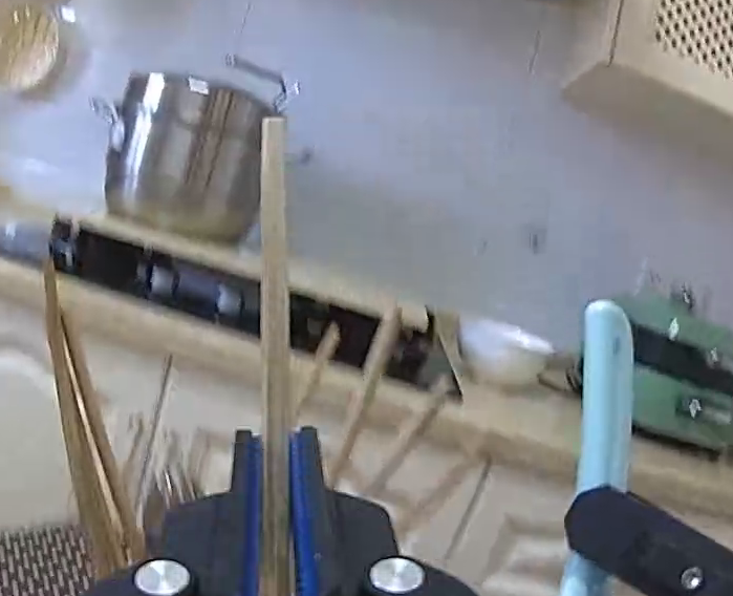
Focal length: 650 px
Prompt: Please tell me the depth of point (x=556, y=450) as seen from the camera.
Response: roughly 75 cm

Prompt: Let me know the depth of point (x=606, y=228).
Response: roughly 127 cm

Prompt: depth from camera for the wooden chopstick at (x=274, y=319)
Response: roughly 14 cm

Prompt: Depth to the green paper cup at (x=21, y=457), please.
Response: The camera can't see the green paper cup from here.

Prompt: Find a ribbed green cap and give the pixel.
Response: I don't see a ribbed green cap.

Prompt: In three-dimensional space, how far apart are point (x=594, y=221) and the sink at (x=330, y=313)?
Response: I'd need a view that shows the sink, and this one doesn't.

